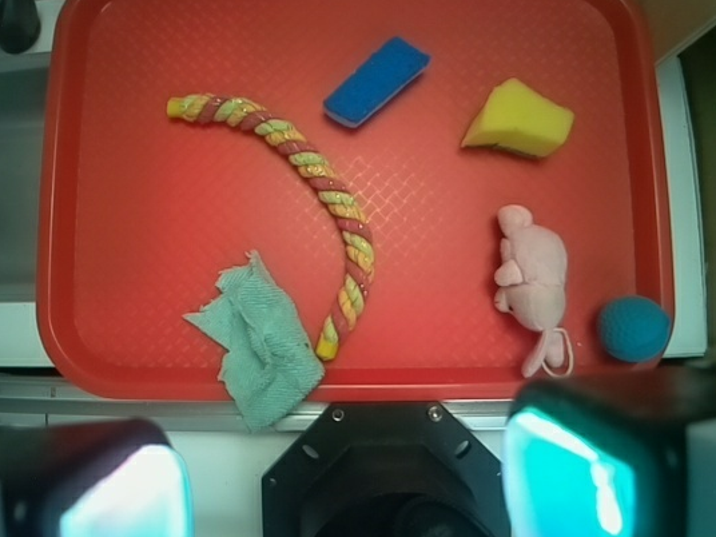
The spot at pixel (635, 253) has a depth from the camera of 29.5 centimetres.
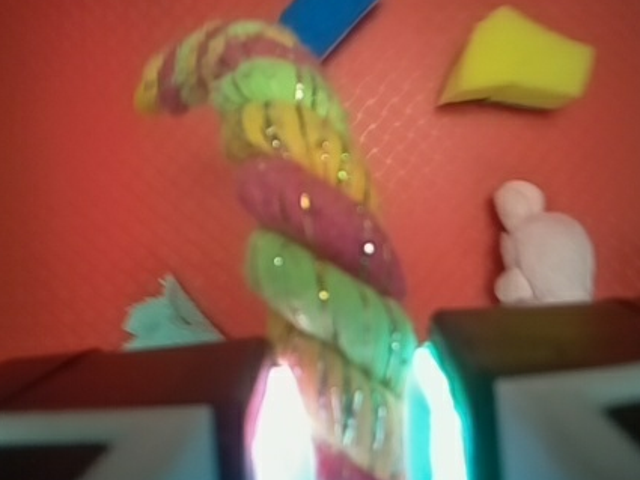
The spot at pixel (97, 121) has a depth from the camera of 24.1 centimetres.
